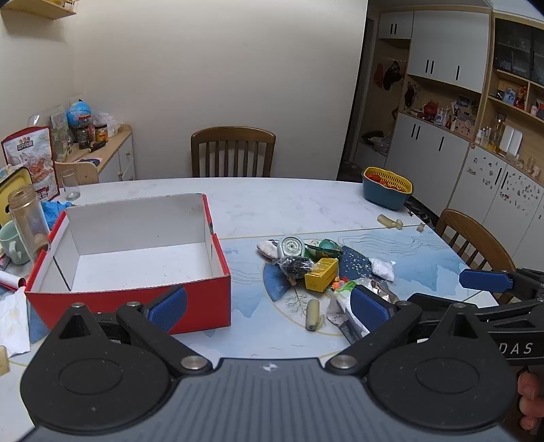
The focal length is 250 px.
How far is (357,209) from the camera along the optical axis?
70.8 cm

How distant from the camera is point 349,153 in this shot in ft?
10.725

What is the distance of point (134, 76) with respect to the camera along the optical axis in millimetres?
981

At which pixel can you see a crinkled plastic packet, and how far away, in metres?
(343, 302), 0.347 metres

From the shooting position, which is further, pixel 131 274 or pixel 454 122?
pixel 454 122

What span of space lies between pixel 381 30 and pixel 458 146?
1.804 metres

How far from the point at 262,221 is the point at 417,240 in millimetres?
418

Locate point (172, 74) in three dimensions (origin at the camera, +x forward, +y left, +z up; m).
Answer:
(1.047, 0.483, 0.762)

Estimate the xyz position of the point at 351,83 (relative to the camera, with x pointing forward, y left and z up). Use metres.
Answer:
(1.322, -0.502, 0.871)

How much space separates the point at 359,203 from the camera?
0.743 metres

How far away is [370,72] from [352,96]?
1.893 meters

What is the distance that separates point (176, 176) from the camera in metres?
1.368

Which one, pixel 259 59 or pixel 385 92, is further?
pixel 385 92

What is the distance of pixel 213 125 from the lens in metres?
1.268

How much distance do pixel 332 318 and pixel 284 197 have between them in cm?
41.2

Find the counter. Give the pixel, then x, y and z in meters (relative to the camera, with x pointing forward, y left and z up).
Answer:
(289, 201), at (0.695, -0.055, 0.070)

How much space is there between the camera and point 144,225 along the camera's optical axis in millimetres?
434

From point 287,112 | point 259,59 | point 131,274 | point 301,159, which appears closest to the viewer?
point 131,274

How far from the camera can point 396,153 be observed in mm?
2493
